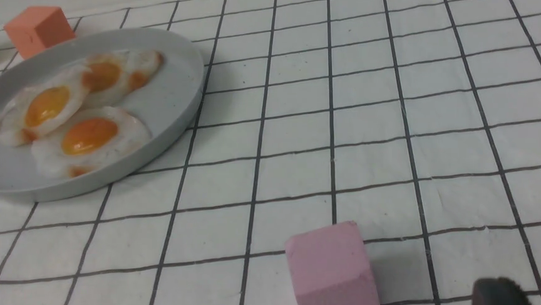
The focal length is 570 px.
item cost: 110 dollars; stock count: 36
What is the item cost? The item cost is 110 dollars.
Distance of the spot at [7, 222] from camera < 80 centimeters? yes
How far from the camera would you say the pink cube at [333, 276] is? 23.9 centimeters
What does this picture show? A grey plate of fried eggs sits on a white cloth with a dark grid pattern, with an orange block behind it and a pink block nearer the camera.
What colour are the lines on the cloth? The lines on the cloth are dark grey or black.
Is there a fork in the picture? No, there is no fork in view.
